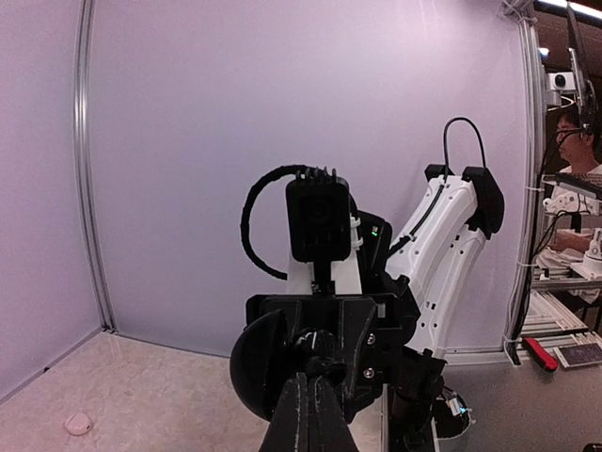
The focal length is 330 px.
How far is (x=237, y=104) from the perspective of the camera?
63.0 centimetres

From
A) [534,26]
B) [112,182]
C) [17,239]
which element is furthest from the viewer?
[112,182]

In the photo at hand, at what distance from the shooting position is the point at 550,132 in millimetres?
499

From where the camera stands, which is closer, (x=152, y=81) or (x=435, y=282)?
(x=435, y=282)

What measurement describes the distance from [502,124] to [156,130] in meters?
0.72

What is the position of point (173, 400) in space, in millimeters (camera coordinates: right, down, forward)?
(-236, 318, 521)

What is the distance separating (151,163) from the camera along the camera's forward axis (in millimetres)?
690

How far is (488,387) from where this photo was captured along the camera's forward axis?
20.11 inches

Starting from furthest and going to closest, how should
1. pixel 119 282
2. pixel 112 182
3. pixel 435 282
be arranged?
pixel 119 282, pixel 112 182, pixel 435 282

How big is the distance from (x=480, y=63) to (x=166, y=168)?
68.6 centimetres

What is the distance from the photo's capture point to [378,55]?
56.1 cm

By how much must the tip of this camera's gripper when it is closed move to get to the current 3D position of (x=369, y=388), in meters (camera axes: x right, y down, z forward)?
(0.038, 0.043, 0.082)

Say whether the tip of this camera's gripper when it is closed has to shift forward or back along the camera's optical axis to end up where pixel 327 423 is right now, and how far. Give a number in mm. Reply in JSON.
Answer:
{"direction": "back", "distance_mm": 27}

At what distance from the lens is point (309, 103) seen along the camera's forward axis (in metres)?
0.60

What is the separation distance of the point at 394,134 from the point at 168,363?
656 mm

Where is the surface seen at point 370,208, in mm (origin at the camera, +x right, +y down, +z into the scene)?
(129, -35, 626)

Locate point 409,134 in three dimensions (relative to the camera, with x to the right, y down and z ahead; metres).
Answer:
(0.200, -0.172, 0.583)

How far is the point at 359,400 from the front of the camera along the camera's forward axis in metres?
0.17

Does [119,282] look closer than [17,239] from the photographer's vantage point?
No

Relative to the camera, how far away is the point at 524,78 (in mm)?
509

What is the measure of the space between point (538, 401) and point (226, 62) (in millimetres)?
894

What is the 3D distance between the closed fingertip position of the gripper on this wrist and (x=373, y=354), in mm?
104

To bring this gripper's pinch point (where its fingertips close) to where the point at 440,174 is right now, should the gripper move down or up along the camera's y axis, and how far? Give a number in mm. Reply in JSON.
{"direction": "up", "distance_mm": 119}

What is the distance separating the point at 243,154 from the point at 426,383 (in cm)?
52.2

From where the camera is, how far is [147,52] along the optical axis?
63.8 centimetres

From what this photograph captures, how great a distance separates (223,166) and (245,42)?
0.856 ft

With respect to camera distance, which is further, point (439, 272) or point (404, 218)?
point (404, 218)
